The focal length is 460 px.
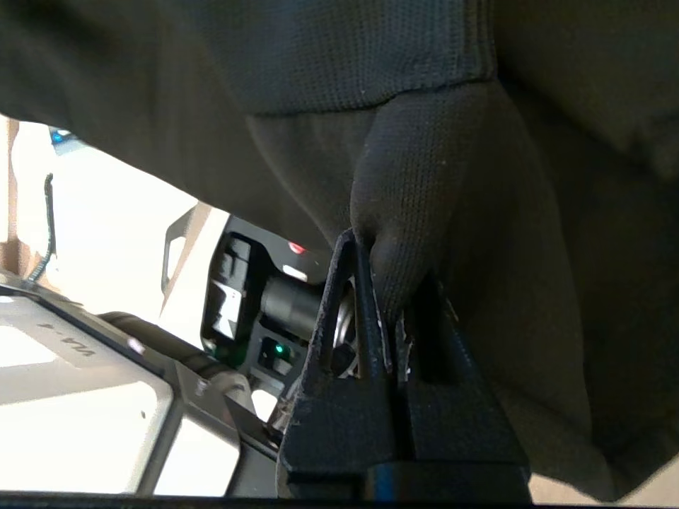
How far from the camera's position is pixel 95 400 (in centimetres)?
32.3

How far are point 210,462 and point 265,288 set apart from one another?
49.9 centimetres

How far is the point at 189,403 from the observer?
34.6 cm

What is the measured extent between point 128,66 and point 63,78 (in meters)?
0.048

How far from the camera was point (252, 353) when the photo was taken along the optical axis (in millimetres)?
832

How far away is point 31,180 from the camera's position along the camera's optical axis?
1362 mm

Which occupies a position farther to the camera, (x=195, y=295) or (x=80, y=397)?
(x=195, y=295)

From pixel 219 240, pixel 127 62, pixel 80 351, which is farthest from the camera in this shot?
pixel 219 240

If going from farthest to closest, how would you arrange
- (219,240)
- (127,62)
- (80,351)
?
(219,240) → (80,351) → (127,62)

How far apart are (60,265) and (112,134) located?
128.9 cm

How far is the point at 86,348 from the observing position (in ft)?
1.220

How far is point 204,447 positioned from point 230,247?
49.1 cm

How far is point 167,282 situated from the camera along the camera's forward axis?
0.868 metres

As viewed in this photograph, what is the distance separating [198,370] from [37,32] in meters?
0.308

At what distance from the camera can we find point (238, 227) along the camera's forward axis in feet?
2.486

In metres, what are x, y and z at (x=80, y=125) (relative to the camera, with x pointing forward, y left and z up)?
(0.291, 0.167, 0.083)

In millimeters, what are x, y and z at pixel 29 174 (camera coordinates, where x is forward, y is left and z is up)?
(1362, 936, 242)

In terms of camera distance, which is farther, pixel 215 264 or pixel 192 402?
pixel 215 264

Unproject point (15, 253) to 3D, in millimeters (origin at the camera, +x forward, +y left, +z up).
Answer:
(1455, 1046, 3)

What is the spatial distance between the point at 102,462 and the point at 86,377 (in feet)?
0.203

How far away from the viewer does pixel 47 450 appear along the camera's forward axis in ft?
0.971

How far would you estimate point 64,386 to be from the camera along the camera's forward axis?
315 mm

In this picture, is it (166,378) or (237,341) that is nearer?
(166,378)
